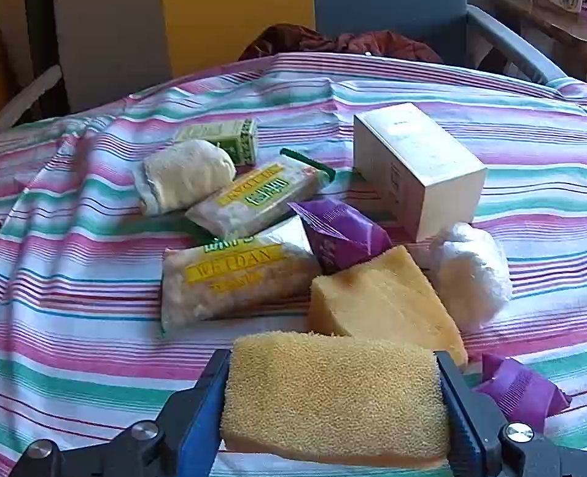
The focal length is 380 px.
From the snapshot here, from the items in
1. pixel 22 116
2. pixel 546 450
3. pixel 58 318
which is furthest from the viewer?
pixel 22 116

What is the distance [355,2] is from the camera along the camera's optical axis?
2.472ft

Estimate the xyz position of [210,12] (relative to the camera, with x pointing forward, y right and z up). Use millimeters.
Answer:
(794, -214, 554)

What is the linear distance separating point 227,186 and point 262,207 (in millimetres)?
40

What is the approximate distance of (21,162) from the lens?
1.349ft

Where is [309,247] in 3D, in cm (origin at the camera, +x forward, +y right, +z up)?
(22.2, 1.0, -0.5)

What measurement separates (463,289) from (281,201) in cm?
13.5

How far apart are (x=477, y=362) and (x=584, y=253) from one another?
13.4cm

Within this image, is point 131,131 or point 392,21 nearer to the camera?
point 131,131

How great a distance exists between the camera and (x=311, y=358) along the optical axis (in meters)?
0.103

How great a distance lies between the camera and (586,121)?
13.62 inches

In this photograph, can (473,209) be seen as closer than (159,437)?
No

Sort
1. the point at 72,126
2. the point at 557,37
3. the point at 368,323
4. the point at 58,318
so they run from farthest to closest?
1. the point at 557,37
2. the point at 72,126
3. the point at 58,318
4. the point at 368,323

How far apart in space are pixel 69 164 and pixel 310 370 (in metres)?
0.405

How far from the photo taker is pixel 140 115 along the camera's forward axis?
0.405 m

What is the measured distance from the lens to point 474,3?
36.98 inches

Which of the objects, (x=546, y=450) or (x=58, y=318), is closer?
(x=546, y=450)

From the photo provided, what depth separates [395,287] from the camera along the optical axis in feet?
0.596

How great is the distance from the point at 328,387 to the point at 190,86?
438mm

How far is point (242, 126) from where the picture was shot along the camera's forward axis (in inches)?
12.21

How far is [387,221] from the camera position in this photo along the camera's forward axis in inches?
10.24

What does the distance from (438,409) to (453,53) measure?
3.075ft

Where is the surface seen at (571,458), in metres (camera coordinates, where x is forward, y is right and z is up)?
(0.058, 0.063, -0.050)
